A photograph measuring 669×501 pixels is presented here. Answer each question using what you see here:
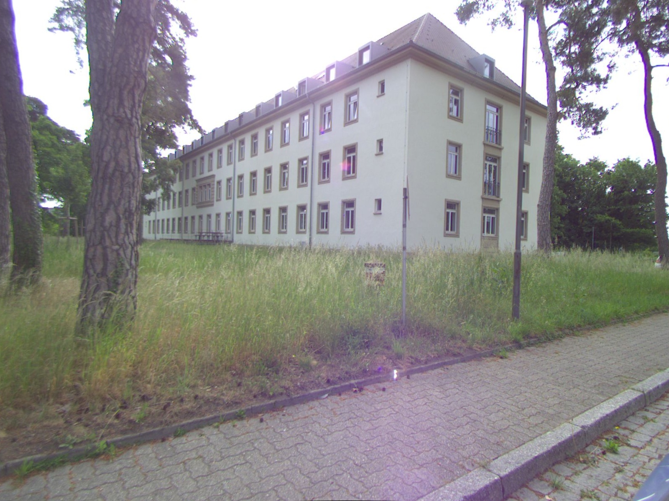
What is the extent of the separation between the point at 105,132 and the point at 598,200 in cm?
7734

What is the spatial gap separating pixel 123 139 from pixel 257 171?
114ft

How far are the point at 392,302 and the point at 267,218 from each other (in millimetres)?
32109

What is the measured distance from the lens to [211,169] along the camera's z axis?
48.1m

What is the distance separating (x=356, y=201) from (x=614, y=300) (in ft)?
62.4

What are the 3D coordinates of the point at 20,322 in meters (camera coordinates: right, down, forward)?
(-2.92, 0.65, 3.98)

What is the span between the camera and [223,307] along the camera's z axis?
530 cm

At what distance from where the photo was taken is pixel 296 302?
561 cm

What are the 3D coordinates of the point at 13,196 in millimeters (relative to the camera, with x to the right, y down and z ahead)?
(-5493, -896, 7320)

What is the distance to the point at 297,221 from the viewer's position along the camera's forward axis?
32637 mm

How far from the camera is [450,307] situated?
6106 mm

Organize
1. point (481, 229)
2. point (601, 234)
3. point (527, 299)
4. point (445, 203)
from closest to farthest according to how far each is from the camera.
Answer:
point (527, 299) < point (445, 203) < point (481, 229) < point (601, 234)

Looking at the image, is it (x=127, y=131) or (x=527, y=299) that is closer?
(x=127, y=131)

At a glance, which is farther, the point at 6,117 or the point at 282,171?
the point at 282,171

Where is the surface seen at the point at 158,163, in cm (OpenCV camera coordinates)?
(-1920, -917, 4608)

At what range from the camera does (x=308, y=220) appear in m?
31.3

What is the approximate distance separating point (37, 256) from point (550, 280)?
9.50 m

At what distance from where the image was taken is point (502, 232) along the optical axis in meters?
28.8

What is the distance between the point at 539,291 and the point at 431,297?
113 inches

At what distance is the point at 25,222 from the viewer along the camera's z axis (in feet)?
24.5

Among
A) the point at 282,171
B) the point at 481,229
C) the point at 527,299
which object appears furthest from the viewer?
the point at 282,171

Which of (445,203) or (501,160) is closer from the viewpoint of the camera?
(445,203)

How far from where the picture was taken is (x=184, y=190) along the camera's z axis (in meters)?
56.5
